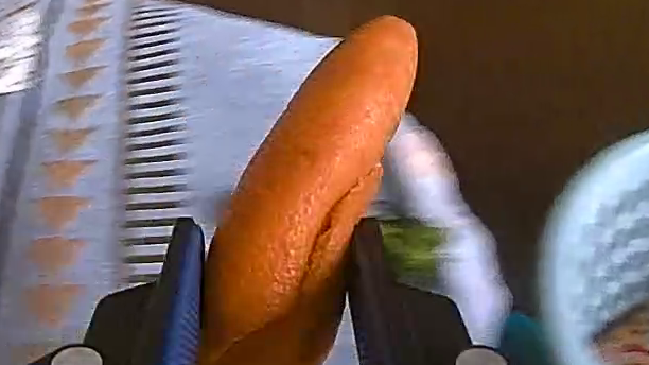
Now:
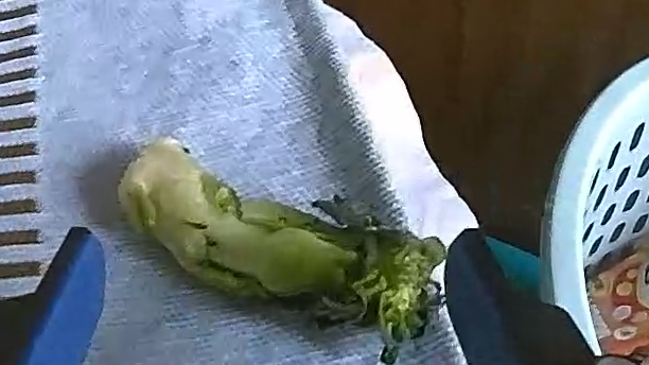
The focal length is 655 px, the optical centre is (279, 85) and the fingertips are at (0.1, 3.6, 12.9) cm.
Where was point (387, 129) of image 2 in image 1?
[443, 212]
